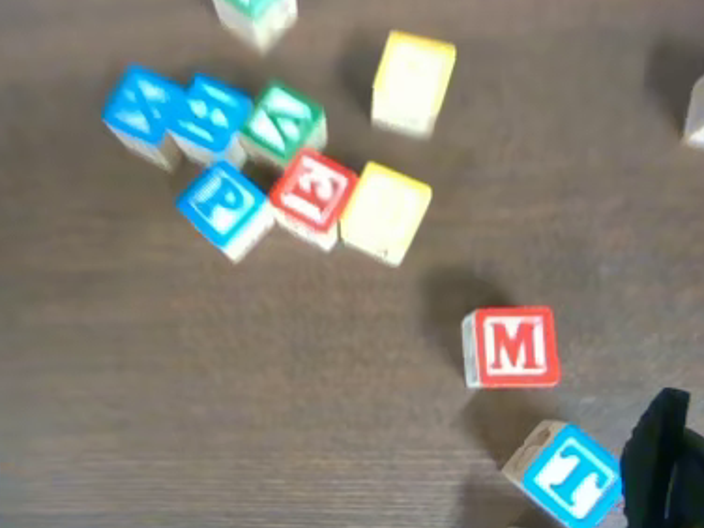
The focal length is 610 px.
distance camera to the surface at (669, 25) (cm): 31
estimated depth of the surface at (377, 234) (cm): 26
the surface at (618, 283) depth from viewpoint (cm): 29
the surface at (641, 38) z-depth (cm): 31
measured depth of the surface at (175, 113) (cm): 27
sensor-to-surface at (639, 214) distance (cm): 30
dist the surface at (639, 214) to the surface at (377, 234) (cm): 13
camera range to the surface at (72, 315) (cm): 28
